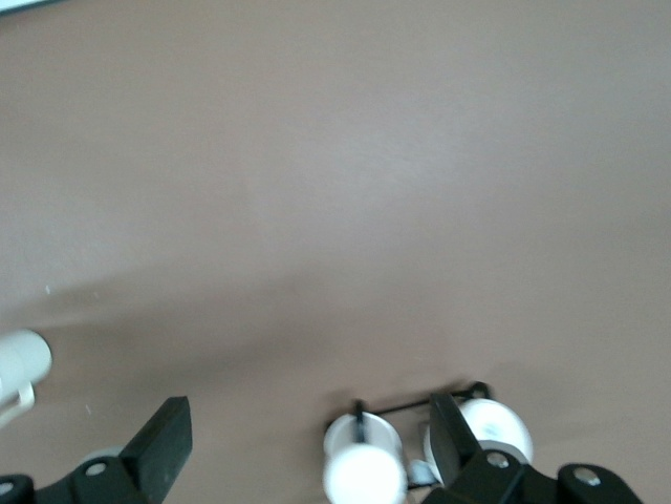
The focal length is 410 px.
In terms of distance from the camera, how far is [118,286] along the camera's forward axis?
56.9 cm

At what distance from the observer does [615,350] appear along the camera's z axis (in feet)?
1.926

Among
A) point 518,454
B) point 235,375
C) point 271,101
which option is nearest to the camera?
point 518,454

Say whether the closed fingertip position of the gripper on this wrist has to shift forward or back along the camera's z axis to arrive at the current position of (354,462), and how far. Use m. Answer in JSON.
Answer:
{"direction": "forward", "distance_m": 0.283}

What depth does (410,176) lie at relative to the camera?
0.558m

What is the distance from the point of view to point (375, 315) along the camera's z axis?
57.8 cm

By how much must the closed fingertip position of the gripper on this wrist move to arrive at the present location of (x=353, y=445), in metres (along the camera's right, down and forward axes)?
(0.029, 0.159, 0.297)

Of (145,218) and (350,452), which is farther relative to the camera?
(145,218)

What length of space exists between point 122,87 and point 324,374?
1.582 ft

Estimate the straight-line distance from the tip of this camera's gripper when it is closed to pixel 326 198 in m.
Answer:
0.419

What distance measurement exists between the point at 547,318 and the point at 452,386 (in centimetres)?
16.9

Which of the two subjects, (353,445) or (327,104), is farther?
(327,104)

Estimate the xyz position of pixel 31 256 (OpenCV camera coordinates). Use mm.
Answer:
(-429, 4, 563)

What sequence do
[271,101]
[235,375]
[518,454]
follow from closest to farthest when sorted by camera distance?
[518,454]
[271,101]
[235,375]

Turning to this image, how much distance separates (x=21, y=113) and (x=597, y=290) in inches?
32.86

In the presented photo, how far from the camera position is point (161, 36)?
0.533m

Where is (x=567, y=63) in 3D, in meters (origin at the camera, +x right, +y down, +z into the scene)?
(0.310, -0.257, 0.543)

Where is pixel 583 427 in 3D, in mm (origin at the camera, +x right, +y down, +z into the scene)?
(366, 260, 600)

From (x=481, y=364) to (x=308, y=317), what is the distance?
0.260 meters

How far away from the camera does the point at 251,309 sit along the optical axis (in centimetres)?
57.5

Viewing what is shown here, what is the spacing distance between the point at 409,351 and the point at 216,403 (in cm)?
29.0

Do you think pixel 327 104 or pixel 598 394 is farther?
pixel 598 394

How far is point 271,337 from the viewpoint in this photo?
57.9 cm

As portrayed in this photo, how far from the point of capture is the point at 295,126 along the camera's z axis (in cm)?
54.9

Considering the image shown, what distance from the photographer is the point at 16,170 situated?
1.805 feet

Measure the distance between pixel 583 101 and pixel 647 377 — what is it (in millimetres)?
411

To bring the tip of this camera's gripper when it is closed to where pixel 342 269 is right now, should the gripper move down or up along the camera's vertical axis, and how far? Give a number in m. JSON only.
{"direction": "up", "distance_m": 0.038}
